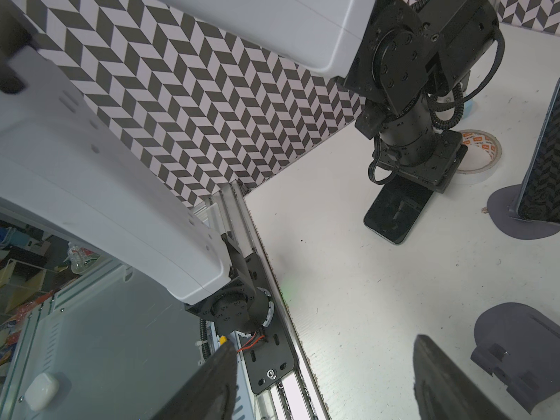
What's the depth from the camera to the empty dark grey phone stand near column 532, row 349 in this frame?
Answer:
6.2 in
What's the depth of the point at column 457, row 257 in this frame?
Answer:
11.2 in
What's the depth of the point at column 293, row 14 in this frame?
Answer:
5.7 in
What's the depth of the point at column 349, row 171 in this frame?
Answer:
17.6 in
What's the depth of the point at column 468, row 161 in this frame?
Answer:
13.4 in
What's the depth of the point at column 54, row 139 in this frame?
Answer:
6.1 in
